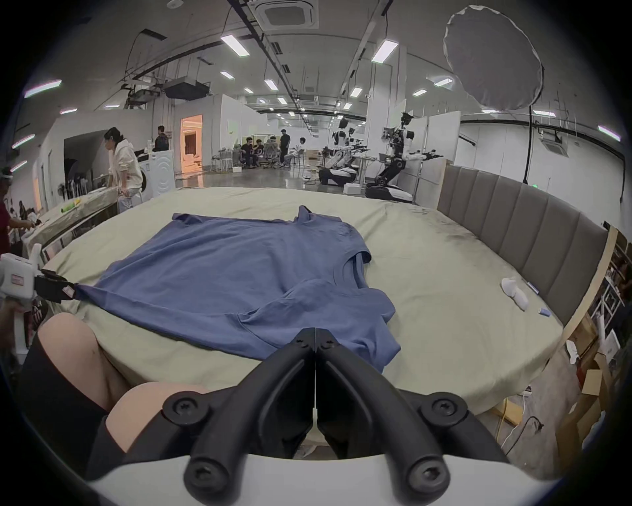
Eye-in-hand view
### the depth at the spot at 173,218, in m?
The camera is 0.541 metres from the spot at 173,218.

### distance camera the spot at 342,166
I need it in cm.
Depth: 418.2 centimetres.

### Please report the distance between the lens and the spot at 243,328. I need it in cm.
I'd say 23.7 centimetres.

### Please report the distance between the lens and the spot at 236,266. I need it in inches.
Roughly 14.7 inches.

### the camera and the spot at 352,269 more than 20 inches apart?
Nope.

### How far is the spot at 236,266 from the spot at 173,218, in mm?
It's about 414 millimetres.

